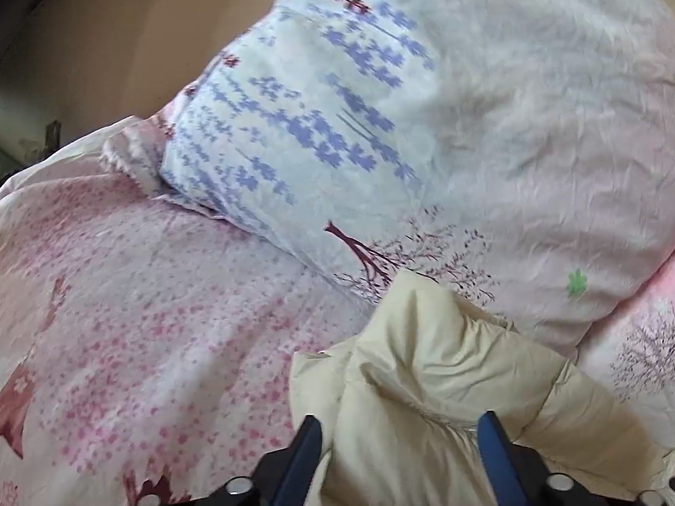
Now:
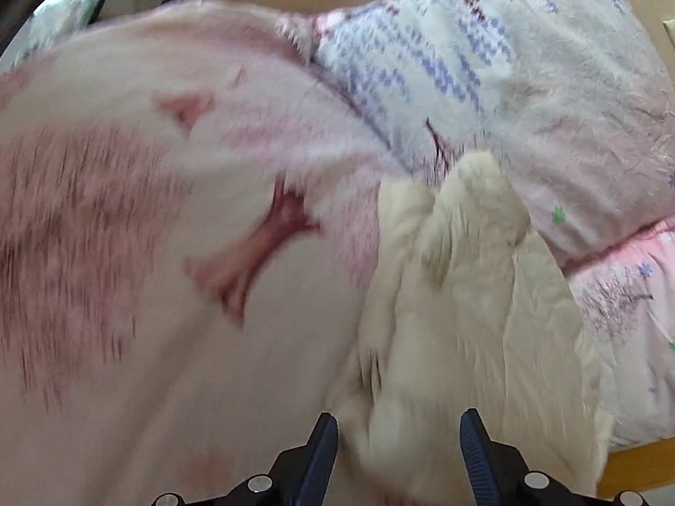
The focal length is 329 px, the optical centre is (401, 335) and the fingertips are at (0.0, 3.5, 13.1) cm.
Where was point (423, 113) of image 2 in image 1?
[319, 210]
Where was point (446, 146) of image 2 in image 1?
[373, 252]
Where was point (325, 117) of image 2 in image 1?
[186, 280]
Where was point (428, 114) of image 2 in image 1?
[326, 211]
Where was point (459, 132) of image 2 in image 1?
[384, 223]
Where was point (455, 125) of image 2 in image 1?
[373, 215]
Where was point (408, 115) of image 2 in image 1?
[299, 222]
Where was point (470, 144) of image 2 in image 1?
[410, 237]
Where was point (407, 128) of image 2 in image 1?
[306, 240]
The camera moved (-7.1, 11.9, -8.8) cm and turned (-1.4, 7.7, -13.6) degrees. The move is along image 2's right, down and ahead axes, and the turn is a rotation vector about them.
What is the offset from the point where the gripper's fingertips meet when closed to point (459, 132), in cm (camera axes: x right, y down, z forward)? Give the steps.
In image 1: (384, 223)
Lens distortion: too large to triangulate
Depth by eye ~ 26.2 cm
Right of the camera ~ 5.4 cm
Down from the camera ~ -19.0 cm
Offset = (right, down, depth) - fingertips = (5.4, -19.0, 26.2) - (0.0, 3.5, 13.1) = (5.4, -22.5, 13.1) cm
Between the fingers? no
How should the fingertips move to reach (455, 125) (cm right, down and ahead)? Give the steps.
In image 1: (373, 215)
Lens distortion: too large to triangulate
Depth by eye ~ 25.8 cm
Right of the camera ~ 5.0 cm
Down from the camera ~ -19.5 cm
Offset = (right, down, depth) - fingertips = (5.0, -19.5, 25.8) - (0.0, 3.5, 13.1) = (5.0, -23.0, 12.7) cm
Between the fingers? no
